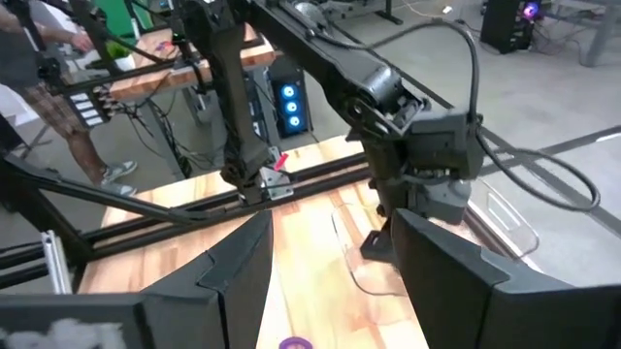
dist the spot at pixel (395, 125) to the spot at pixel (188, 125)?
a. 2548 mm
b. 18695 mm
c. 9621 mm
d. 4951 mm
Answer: a
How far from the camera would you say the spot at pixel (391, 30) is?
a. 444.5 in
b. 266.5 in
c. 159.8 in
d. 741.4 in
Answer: c
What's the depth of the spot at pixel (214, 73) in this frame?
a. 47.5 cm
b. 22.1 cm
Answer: a
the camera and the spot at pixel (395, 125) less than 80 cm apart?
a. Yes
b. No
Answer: a
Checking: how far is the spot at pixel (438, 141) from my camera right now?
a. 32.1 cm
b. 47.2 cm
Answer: a
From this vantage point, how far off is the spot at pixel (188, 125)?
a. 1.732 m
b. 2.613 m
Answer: b
